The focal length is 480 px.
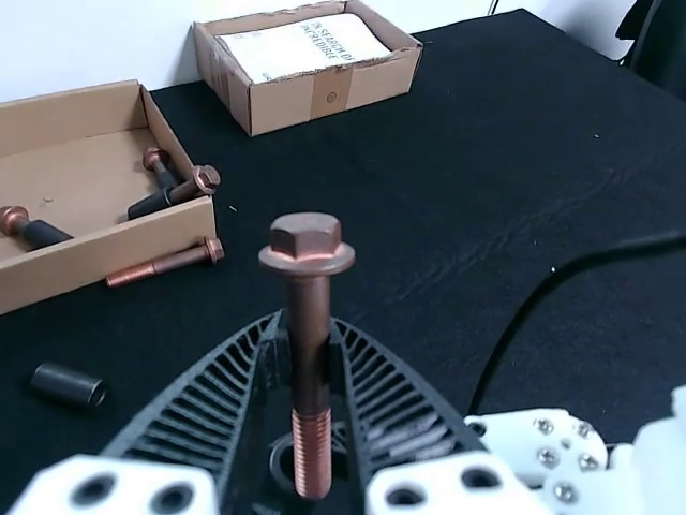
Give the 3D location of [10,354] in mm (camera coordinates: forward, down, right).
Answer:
(275, 55, -189)

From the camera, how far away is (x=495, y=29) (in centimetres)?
62.1

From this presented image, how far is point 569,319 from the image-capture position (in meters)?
0.339

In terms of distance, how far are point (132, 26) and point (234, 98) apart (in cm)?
10.0

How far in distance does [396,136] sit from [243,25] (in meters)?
0.177

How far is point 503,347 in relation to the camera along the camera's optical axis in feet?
1.025

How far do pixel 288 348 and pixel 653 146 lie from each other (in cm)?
51.4

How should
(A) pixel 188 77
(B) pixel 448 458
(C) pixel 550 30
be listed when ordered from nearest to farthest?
(B) pixel 448 458 < (A) pixel 188 77 < (C) pixel 550 30

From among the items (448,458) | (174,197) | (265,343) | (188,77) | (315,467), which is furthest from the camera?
(188,77)

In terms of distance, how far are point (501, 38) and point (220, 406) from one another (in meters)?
0.636

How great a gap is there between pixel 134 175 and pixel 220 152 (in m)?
0.071

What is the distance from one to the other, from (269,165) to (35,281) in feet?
0.623

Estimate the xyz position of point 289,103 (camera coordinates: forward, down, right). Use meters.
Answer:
(0.418, -0.133, -0.047)

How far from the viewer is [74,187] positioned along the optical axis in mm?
358

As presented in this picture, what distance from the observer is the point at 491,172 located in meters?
0.433

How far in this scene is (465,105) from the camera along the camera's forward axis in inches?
19.59

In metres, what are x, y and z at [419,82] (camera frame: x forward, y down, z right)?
(0.515, -0.186, 0.080)

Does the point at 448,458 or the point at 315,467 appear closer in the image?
the point at 448,458

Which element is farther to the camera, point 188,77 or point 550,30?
point 550,30

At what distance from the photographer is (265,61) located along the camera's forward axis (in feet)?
1.403

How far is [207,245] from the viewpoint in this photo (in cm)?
32.2

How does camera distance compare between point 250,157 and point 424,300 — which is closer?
point 424,300

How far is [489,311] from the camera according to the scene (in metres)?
0.335
